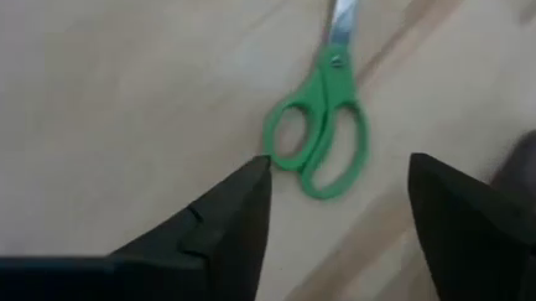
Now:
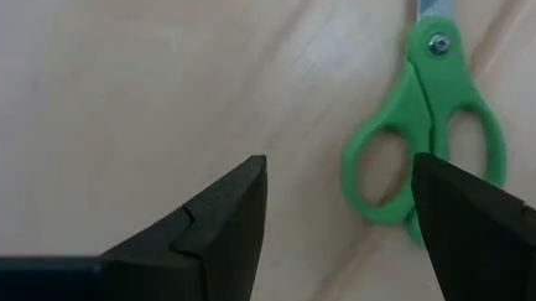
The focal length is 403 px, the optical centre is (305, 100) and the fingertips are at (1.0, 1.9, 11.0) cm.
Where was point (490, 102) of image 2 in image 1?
[365, 106]
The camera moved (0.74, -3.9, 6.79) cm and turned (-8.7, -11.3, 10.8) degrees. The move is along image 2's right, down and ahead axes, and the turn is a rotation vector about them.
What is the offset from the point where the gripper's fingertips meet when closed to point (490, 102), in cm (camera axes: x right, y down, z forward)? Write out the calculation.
Match in image 1: (365, 106)
Lens distortion: small
With the camera's turn undone = (365, 106) rotated by (8.7, 11.3, -10.8) degrees = (445, 23)
Parallax in y = 23 - 102 = -79 px
Pixels from centre = 23 - 100 = -77 px
Depth = (focal length * move down - pixels from centre * move ahead) / parallax = (403 * (-3.9) - (-77) * 6.79) / (-79) = (-1571.7 - (-522.83)) / (-79) = -1048.87 / (-79) = 13.3 cm
Right of the camera = (x - centre x) * depth / focal length = (490 - 305) * 13.3 / 403 = 6.1 cm
Down from the camera = (y - centre y) * depth / focal length = (102 - 100) * 13.3 / 403 = 0.1 cm
From the fingertips = (right, down, depth) - fingertips = (6.1, 0.1, 13.3) - (1.0, 1.9, 11.0) = (5.1, -1.8, 2.3) cm
Between the fingers? no
